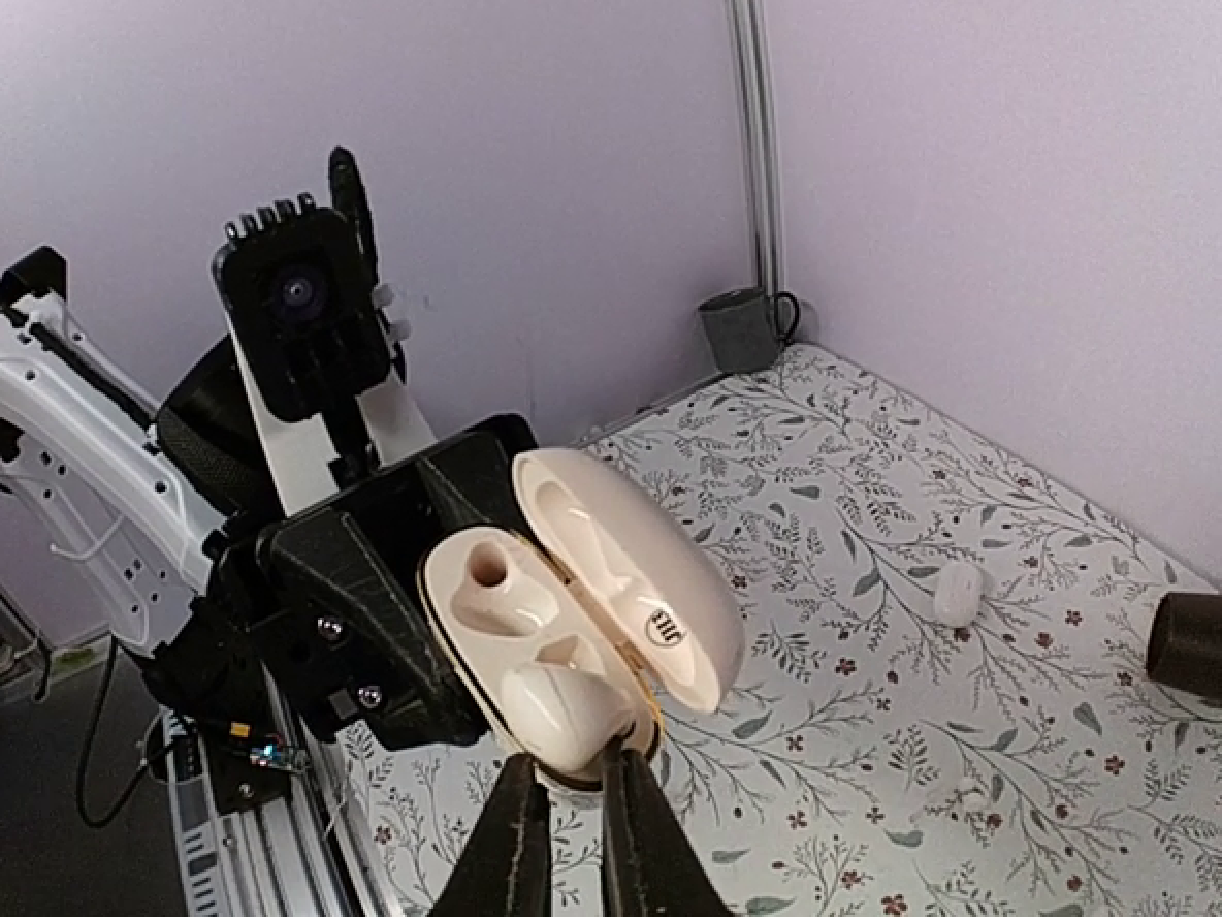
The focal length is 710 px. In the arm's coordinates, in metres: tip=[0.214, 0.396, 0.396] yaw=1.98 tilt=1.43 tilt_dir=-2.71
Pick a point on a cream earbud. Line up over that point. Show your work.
Cream earbud: at (564, 711)
Going straight down, the gripper lands at: (573, 777)
Offset right in the image: about 0.000 m
Offset up in the image: about 0.004 m
Image right, in the arm's axes = (cos(yaw), sin(yaw)) = (cos(1.98), sin(1.98)) = (-0.398, 0.917)
Image up, in the arm's axes = (-sin(yaw), cos(yaw)) = (-0.917, -0.398)
Move = offset right * image right + offset up * image up = 0.000 * (-0.398, 0.917) + 0.004 * (-0.917, -0.398) = (-0.004, -0.002) m
New position = tip + move = (0.214, 0.396) + (-0.004, -0.002) = (0.210, 0.394) m
Length of the move = sqrt((-0.004)^2 + (-0.002)^2) = 0.004 m
Lined up to begin with (within 0.02 m)? 0.004 < 0.02, so yes
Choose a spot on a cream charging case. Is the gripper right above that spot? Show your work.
Cream charging case: at (624, 597)
Going straight down, the gripper lands at: (573, 777)
Offset right in the image: about 0.010 m
Offset up in the image: about 0.023 m
Image right, in the arm's axes = (cos(yaw), sin(yaw)) = (cos(1.98), sin(1.98)) = (-0.398, 0.917)
Image up, in the arm's axes = (-sin(yaw), cos(yaw)) = (-0.917, -0.398)
Move = offset right * image right + offset up * image up = 0.010 * (-0.398, 0.917) + 0.023 * (-0.917, -0.398) = (-0.025, 0.000) m
New position = tip + move = (0.214, 0.396) + (-0.025, 0.000) = (0.189, 0.396) m
Length of the move = sqrt((-0.025)^2 + 0.000^2) = 0.025 m
Lined up (within 0.02 m)? 0.025 >= 0.02, so no
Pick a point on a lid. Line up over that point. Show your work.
Lid: at (665, 595)
Going straight down, the gripper lands at: (573, 777)
Offset right in the image: about 0.016 m
Offset up in the image: about 0.017 m
Image right, in the arm's axes = (cos(yaw), sin(yaw)) = (cos(1.98), sin(1.98)) = (-0.398, 0.917)
Image up, in the arm's axes = (-sin(yaw), cos(yaw)) = (-0.917, -0.398)
Move = offset right * image right + offset up * image up = 0.016 * (-0.398, 0.917) + 0.017 * (-0.917, -0.398) = (-0.022, 0.008) m
New position = tip + move = (0.214, 0.396) + (-0.022, 0.008) = (0.192, 0.404) m
Length of the move = sqrt((-0.022)^2 + 0.008^2) = 0.023 m
Lined up to begin with (within 0.02 m)? 0.023 >= 0.02, so no
